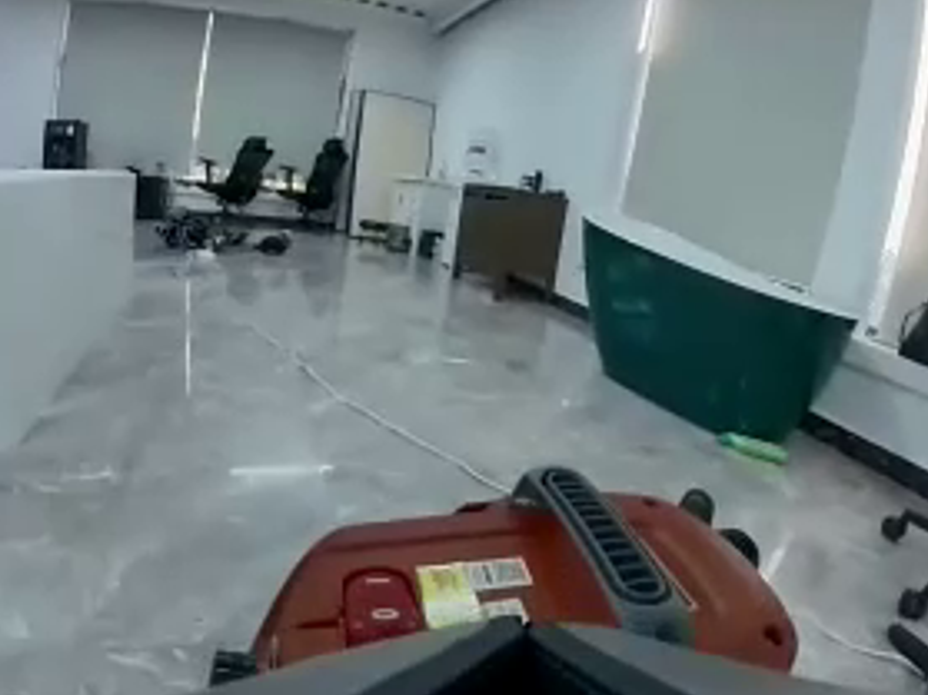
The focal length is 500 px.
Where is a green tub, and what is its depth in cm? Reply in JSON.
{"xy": [706, 334], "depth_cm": 165.9}
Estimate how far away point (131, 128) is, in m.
4.544
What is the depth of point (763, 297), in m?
1.481
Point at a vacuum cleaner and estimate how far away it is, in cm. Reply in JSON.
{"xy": [517, 580], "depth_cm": 24.0}
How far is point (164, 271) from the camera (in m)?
2.637
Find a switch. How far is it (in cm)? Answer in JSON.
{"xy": [374, 600], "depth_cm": 20.8}
